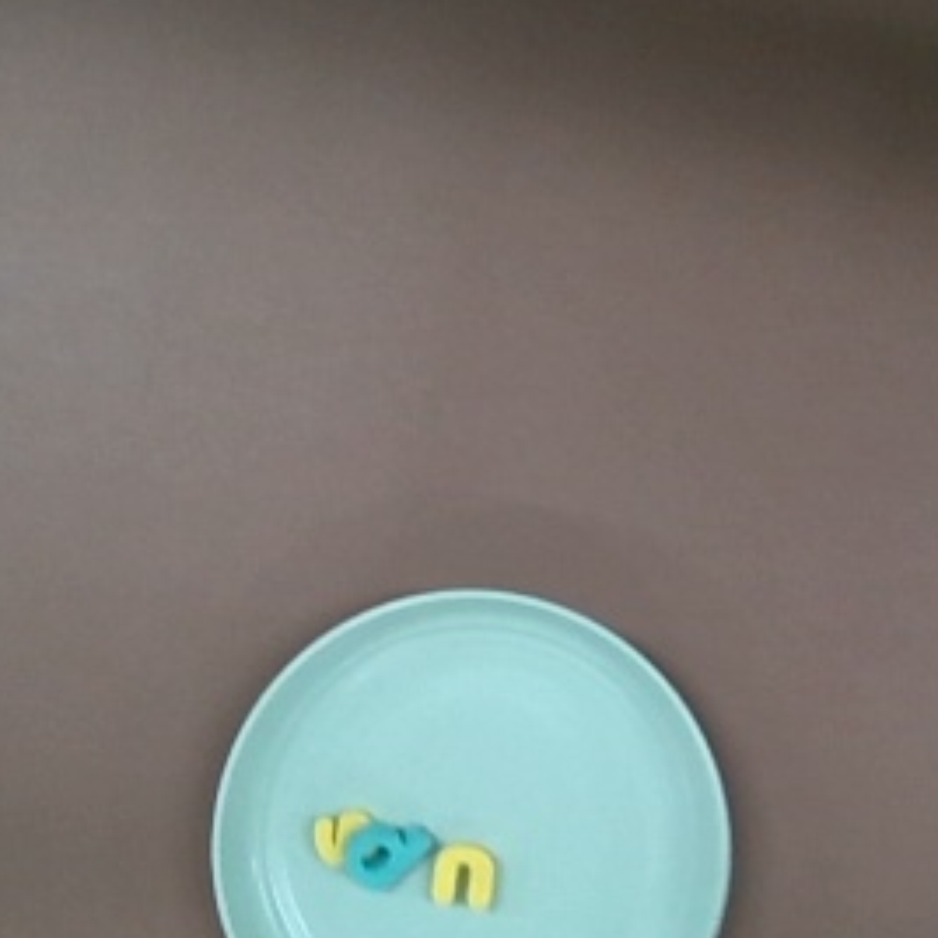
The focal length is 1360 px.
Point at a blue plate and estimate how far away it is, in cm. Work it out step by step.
Position in the image: (474, 715)
Edges: (215, 852), (729, 852)
Apparent size = 729 - 215 = 514 px
Real size: about 19.8 cm
Depth = focal length * real size / apparent size = 1360 * 19.8 / 514 = 52.4 cm
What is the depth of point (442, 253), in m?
0.553
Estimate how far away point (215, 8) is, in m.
0.558
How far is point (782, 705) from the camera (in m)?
0.544
